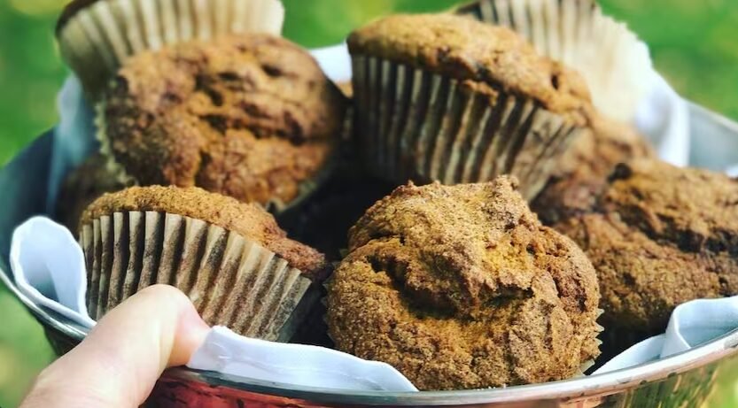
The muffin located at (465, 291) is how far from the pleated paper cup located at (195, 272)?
76 mm

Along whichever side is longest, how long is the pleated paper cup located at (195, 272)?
68 mm

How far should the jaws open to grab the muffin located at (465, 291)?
70 mm

